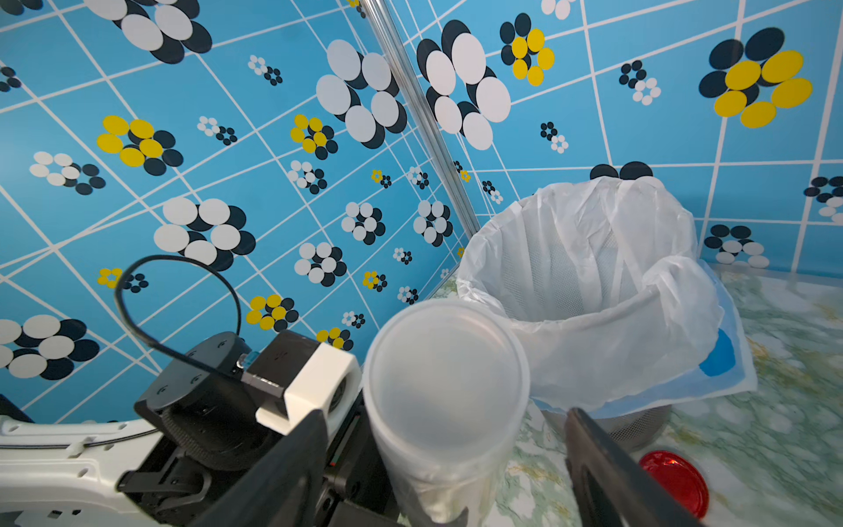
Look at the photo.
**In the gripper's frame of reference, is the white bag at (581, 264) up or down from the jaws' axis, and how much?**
down by 11.7 cm

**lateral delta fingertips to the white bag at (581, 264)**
right by 21.1 cm

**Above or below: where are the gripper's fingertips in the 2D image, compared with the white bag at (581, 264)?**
below

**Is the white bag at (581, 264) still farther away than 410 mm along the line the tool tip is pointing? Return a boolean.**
false

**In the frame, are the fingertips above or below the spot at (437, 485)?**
above

